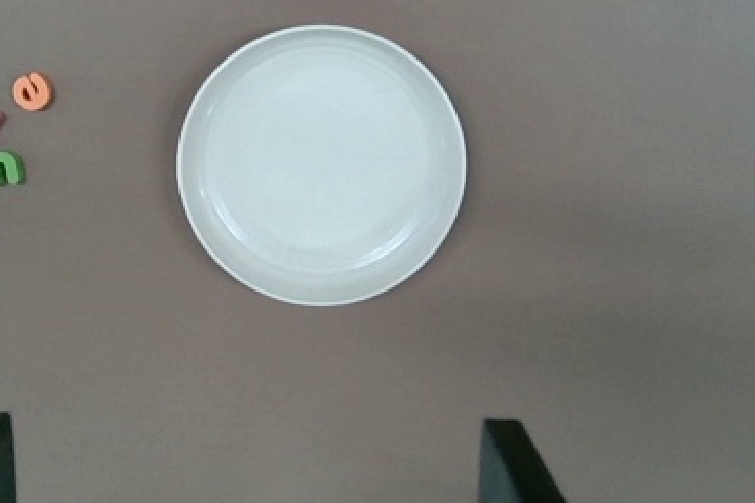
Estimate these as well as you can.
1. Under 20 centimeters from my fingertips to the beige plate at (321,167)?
Nope.
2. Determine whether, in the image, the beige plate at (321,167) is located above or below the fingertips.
Above.
